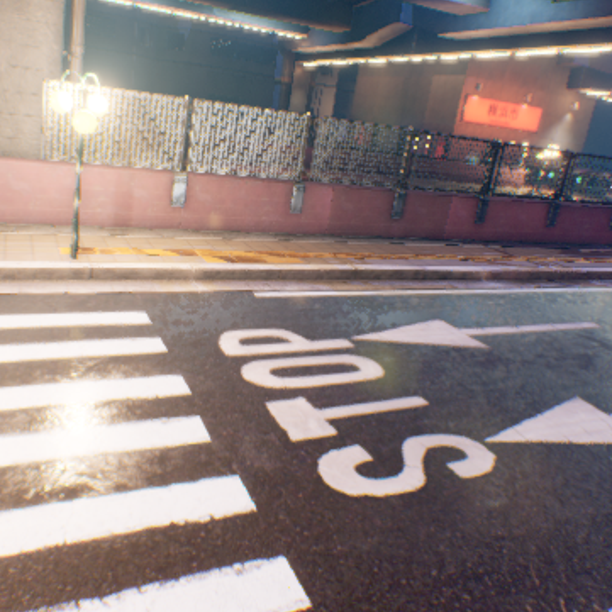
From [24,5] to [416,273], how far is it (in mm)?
7968

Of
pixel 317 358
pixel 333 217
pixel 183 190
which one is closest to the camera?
pixel 317 358

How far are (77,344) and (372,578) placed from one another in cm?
344

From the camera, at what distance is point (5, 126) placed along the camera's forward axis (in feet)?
28.4

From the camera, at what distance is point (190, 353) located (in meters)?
5.46

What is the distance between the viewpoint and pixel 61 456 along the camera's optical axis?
12.0 ft

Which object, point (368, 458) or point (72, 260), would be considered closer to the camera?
point (368, 458)

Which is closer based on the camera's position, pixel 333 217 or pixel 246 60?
pixel 333 217

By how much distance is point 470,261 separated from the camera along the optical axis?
1068 centimetres

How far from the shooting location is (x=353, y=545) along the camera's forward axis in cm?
348

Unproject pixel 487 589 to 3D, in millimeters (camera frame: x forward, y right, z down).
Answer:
(3379, 998, 1577)

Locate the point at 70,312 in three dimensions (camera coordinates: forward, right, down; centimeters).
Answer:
(587, -266, 6)

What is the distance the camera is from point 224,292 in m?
7.37

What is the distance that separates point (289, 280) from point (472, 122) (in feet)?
102

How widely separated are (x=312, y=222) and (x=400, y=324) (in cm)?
392

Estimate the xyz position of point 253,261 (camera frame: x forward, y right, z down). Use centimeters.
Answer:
(822, -84, -71)

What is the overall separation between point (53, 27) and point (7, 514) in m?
8.45

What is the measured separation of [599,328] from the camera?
8645mm

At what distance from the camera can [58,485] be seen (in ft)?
11.2

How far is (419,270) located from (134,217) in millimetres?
4932

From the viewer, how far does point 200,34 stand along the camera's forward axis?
47828 mm

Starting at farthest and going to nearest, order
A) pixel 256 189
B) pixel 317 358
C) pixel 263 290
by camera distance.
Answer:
pixel 256 189 > pixel 263 290 > pixel 317 358

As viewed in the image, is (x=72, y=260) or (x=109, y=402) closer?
(x=109, y=402)
